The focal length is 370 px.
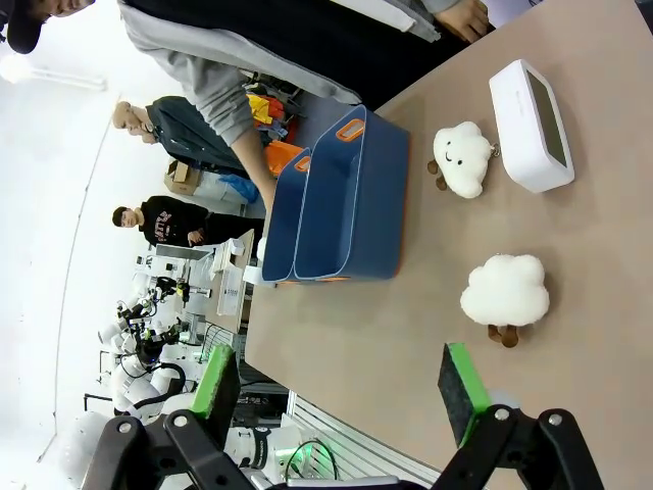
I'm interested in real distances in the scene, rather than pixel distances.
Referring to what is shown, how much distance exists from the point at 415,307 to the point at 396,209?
5.93 inches

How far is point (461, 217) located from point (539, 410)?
0.256 m

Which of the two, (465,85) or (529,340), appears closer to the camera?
(529,340)

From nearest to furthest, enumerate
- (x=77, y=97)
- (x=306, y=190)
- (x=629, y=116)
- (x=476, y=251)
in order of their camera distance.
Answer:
(x=629, y=116), (x=476, y=251), (x=306, y=190), (x=77, y=97)

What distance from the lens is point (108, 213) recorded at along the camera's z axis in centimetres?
358.3

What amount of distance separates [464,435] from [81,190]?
4.390 meters

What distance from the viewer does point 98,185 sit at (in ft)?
11.595

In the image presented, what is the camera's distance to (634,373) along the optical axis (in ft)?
0.718

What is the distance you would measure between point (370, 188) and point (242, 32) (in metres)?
0.380

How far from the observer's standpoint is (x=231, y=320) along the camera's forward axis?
2.138 m

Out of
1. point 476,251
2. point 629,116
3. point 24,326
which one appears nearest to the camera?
point 629,116

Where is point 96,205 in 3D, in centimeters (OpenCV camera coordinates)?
(-255.4, -51.2, 351.3)

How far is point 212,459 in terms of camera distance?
75 mm

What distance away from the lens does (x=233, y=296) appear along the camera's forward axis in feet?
7.115

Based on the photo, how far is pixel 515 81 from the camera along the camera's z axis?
313 mm

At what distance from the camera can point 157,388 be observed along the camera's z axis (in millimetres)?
1054

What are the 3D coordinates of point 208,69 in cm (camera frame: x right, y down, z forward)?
(-25.0, -38.2, 68.4)

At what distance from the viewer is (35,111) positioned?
3.120m

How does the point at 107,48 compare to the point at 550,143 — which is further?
the point at 107,48

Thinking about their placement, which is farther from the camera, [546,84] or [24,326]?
[24,326]

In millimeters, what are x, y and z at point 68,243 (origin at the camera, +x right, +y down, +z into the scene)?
(-2789, -92, 3306)

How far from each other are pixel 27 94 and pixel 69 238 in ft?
6.295

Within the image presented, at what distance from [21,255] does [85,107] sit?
6.090ft
